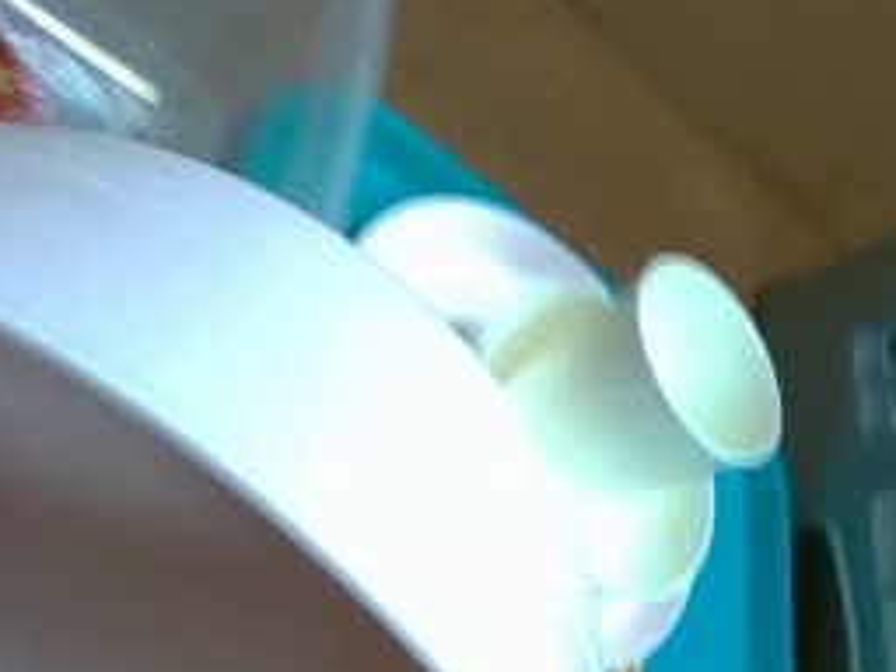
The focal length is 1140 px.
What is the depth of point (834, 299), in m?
0.612
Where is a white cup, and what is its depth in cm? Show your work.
Location: (645, 390)
Endpoints: (607, 303), (686, 482)
Size in pixels = sqrt((686 - 607)^2 + (482 - 303)^2) = 196 px
True size: about 6.5 cm
Distance from the camera = focal length * true size / size in pixels = 1140 * 6.5 / 196 = 37.8 cm
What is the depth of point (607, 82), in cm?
59.7
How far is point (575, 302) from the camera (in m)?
0.411
